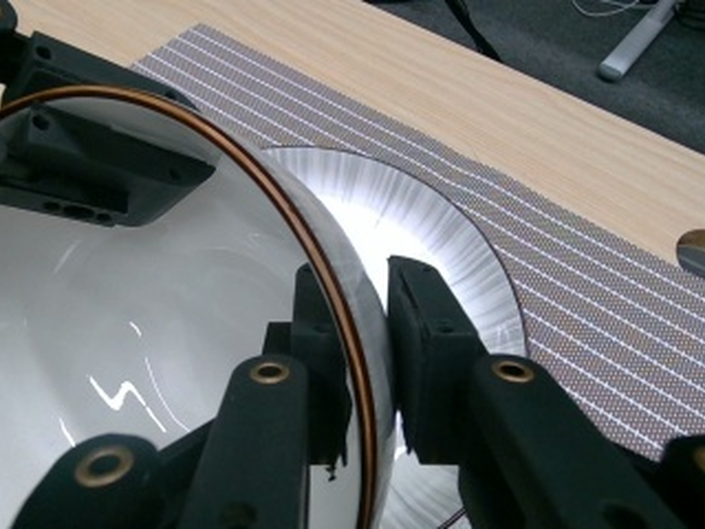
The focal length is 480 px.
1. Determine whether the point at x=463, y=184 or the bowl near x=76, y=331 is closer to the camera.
bowl near x=76, y=331
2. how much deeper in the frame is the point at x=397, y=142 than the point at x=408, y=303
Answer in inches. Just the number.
8.2
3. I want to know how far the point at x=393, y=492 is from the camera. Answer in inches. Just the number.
6.8
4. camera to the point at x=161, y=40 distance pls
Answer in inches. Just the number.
12.8
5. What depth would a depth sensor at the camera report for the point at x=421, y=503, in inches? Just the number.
6.5
